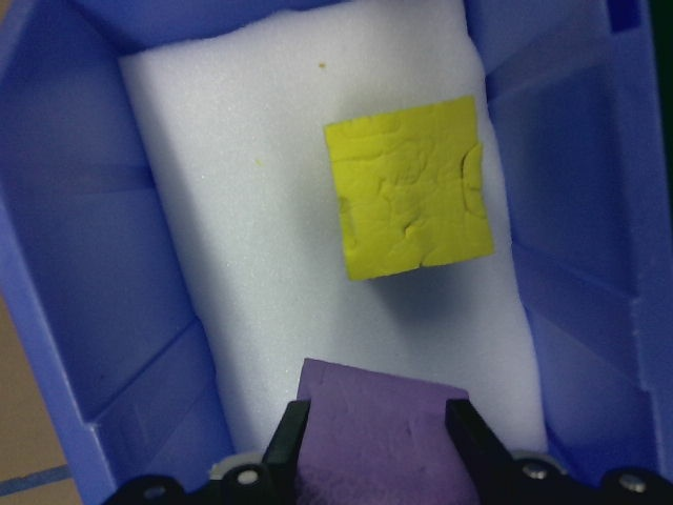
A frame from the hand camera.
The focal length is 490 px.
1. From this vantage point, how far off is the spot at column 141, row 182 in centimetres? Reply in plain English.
It's roughly 23 cm from the lens.
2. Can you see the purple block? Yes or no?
yes
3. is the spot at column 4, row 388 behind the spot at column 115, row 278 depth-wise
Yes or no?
yes
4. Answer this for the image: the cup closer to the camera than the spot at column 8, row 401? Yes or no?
I don't see any cup in this image.
